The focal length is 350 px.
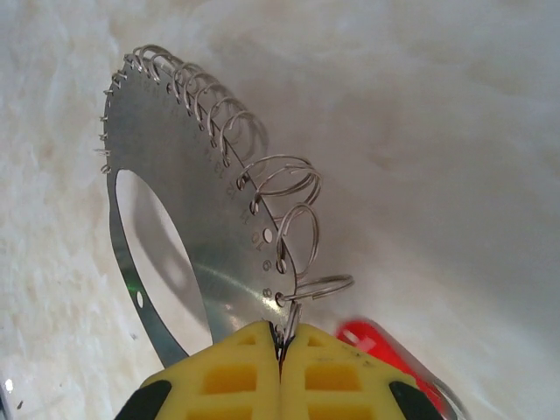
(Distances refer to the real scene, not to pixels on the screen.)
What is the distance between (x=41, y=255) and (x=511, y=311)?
0.308m

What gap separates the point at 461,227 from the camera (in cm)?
12.2

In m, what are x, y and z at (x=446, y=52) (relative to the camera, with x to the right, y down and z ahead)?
(0.061, -0.059, 0.125)

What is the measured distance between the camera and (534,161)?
11.1 centimetres

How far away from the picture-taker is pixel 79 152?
245mm

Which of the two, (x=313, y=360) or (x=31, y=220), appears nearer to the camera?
(x=313, y=360)

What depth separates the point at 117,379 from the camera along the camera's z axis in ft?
0.715

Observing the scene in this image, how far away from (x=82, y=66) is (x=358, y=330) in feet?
0.839

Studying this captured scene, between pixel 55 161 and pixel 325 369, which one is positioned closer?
pixel 325 369

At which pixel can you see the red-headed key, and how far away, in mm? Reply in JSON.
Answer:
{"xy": [385, 349], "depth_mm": 133}

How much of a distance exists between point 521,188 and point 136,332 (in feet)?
0.687

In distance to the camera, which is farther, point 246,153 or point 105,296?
point 105,296

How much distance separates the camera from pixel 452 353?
0.402 feet

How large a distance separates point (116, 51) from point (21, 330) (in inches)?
9.34

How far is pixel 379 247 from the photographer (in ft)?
0.448

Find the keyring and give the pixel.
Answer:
(201, 220)

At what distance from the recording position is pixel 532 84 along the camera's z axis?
0.112 m

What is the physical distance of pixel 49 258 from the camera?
0.263m

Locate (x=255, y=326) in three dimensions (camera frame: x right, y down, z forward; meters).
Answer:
(-0.006, 0.029, 0.088)
